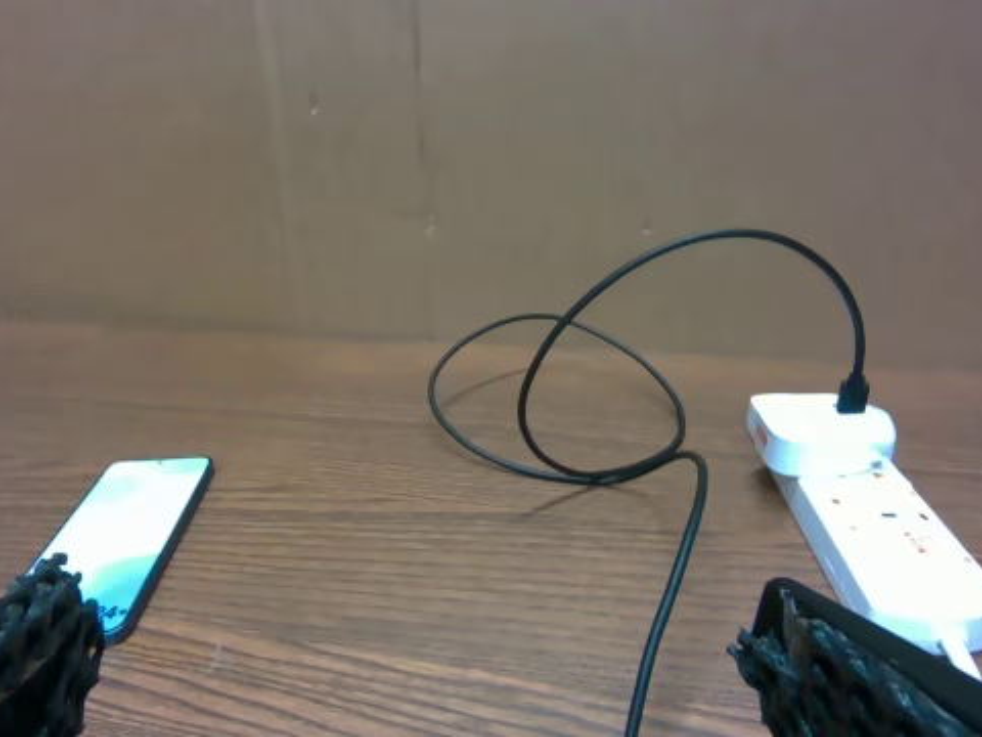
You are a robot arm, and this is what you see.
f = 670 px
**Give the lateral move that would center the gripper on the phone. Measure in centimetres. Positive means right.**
-18.8

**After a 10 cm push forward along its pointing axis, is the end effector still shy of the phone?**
Yep

